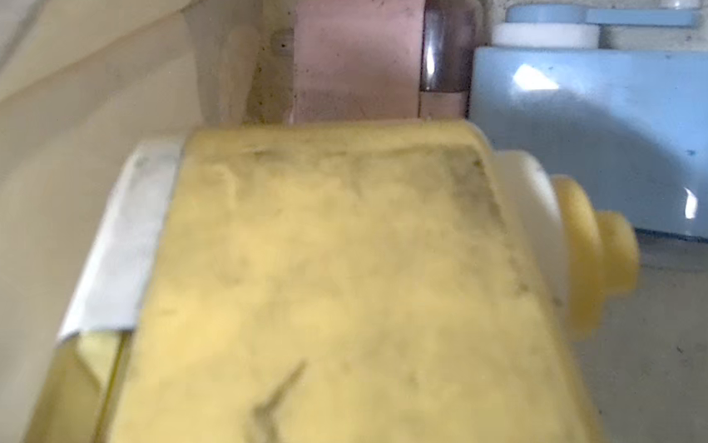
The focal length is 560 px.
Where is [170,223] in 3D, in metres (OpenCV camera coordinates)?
(-0.025, 0.000, 0.073)

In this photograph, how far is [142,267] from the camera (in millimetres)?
70

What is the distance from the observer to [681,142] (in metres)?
0.170

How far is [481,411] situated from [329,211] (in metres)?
0.029

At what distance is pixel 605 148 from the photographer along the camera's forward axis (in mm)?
179

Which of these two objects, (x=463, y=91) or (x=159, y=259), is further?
(x=463, y=91)

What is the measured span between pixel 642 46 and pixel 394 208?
0.165m

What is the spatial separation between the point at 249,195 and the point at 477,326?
33 mm

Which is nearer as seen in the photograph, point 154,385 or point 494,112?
point 154,385

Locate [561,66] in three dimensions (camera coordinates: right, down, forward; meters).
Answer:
(0.067, -0.048, 0.182)

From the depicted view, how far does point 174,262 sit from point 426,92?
144mm

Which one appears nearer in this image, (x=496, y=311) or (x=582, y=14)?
(x=496, y=311)

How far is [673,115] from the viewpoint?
0.559 feet

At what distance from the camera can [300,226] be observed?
0.237ft

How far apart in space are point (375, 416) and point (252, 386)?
0.013m

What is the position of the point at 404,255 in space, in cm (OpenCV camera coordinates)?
(0.6, 0.3, 7.0)

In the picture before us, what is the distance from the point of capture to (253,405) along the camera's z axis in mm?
59

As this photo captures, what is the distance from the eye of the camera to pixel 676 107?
17.0 centimetres

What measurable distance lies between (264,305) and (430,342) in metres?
0.019

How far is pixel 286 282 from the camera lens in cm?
6.7

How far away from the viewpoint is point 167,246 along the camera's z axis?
0.071m
